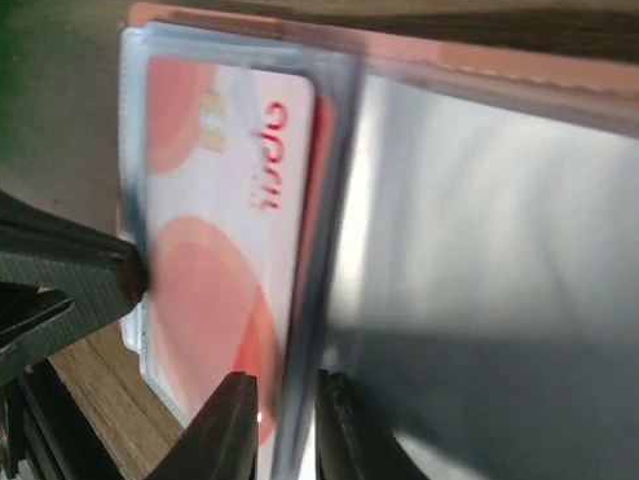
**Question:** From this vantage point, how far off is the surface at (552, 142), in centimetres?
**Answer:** 6.4cm

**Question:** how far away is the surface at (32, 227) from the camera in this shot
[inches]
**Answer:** 4.8in

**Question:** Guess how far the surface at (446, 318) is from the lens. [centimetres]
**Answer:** 7.6cm

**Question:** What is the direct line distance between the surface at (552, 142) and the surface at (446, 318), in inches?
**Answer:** 1.1in

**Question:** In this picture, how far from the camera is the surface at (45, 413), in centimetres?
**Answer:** 27.8cm

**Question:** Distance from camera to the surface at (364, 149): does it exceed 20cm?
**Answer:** No

